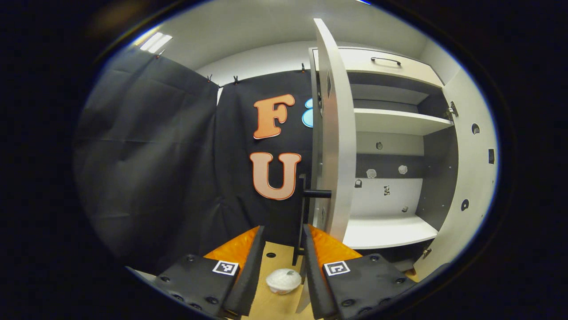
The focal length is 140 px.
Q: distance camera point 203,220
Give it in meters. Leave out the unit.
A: 0.75
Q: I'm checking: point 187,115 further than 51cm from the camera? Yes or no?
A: Yes.
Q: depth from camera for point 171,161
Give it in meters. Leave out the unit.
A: 0.59
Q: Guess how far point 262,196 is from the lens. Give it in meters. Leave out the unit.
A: 0.79
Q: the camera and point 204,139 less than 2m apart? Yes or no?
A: Yes.
